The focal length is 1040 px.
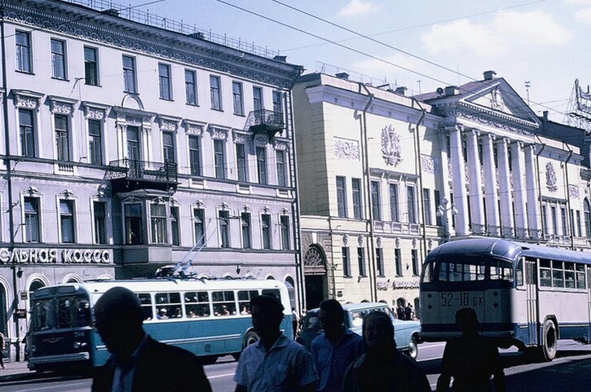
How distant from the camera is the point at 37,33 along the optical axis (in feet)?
136

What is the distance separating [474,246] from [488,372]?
17716 millimetres

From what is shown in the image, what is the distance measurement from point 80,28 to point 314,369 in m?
38.3

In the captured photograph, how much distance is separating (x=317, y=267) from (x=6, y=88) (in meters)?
22.2

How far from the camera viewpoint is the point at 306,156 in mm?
58339

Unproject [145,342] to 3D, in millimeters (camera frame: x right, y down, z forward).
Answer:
(-632, 619, 4367)

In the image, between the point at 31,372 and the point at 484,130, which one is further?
the point at 484,130

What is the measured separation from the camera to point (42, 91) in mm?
41337

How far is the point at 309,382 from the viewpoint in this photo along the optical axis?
7.18m

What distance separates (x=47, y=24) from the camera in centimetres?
4191

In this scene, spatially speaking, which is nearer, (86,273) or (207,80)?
(86,273)

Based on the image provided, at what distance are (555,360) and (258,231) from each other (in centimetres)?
2666

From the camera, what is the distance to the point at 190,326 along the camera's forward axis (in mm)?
33122

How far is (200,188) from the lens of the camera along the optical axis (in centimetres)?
4916

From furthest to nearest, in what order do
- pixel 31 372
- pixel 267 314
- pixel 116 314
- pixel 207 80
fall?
pixel 207 80, pixel 31 372, pixel 267 314, pixel 116 314

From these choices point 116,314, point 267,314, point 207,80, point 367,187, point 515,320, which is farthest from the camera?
point 367,187

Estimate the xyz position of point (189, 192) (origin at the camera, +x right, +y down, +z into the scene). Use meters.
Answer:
(-4.94, -0.15, 48.37)

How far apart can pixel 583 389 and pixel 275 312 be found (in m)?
13.4

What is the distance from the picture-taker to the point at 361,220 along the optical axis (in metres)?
59.9

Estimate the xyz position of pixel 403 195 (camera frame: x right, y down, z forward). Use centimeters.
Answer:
(678, -5, 6511)

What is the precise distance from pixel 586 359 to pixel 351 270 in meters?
31.0

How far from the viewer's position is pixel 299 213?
2227 inches

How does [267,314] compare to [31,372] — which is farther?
[31,372]
